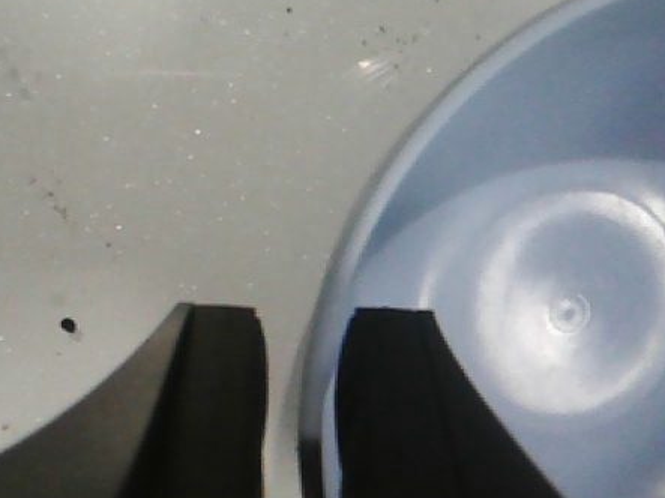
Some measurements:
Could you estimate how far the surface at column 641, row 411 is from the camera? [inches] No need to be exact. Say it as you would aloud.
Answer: Seven inches.
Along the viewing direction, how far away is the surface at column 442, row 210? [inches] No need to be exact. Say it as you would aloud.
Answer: Six inches.
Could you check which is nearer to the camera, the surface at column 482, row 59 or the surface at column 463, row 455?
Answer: The surface at column 463, row 455.
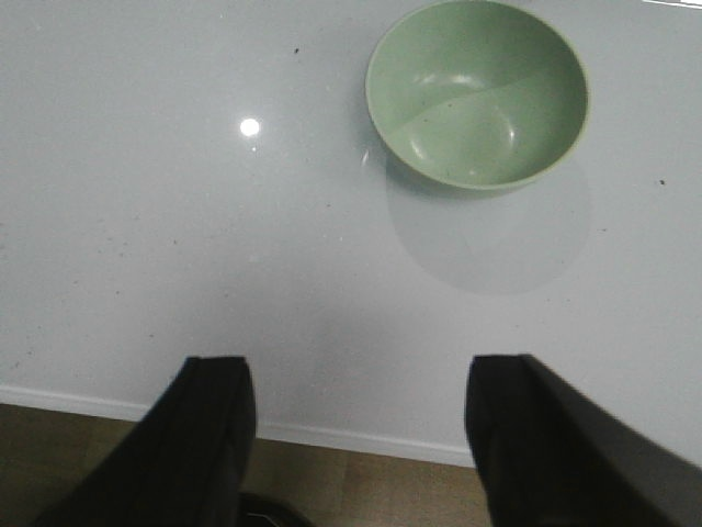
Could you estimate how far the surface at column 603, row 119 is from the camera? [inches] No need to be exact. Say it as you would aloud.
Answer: Fifteen inches.
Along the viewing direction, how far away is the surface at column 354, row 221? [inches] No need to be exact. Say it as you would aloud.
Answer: Fourteen inches.
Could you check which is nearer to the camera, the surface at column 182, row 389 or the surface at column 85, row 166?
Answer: The surface at column 182, row 389.
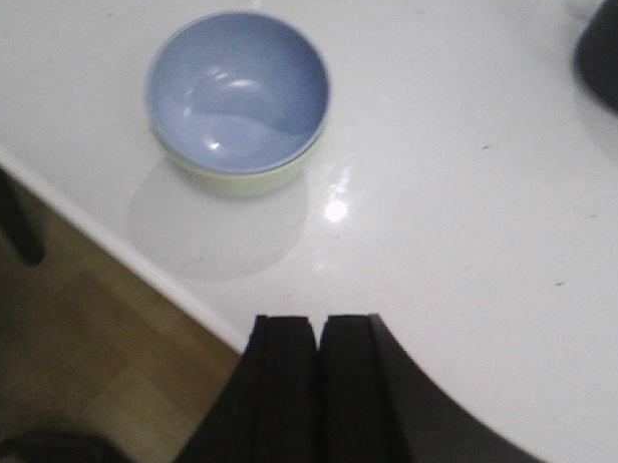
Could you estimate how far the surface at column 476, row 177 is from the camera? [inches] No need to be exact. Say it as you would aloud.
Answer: Seventeen inches.
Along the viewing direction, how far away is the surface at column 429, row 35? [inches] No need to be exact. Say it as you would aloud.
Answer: Twenty-one inches.
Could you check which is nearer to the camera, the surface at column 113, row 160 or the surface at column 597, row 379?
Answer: The surface at column 597, row 379.
